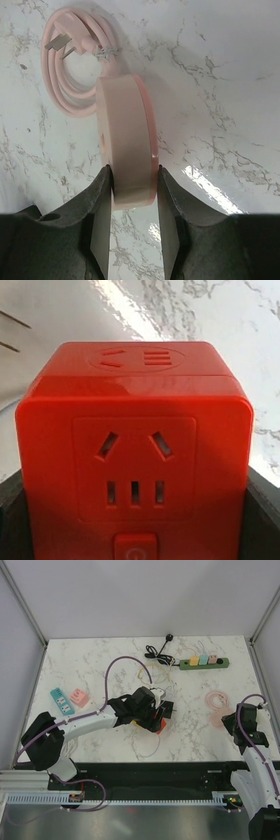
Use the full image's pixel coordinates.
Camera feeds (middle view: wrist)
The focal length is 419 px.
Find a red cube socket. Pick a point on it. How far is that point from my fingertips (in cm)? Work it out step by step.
Where the fingertips would meet: pixel (137, 468), depth: about 14.9 cm
Red cube socket: pixel (134, 446), depth: about 10.3 cm
Forward = object depth - fingertip depth = 10.3 - 14.9 = -4.6 cm
Right of the fingertips: about 0.0 cm
Down from the fingertips: about -1.1 cm
Total distance = sqrt(forward^2 + right^2 + down^2) = sqrt((-4.6)^2 + 0.0^2 + (-1.1)^2) = 4.7 cm
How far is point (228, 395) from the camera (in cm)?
10.1
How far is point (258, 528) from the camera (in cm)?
10.6
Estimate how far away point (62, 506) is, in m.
0.11
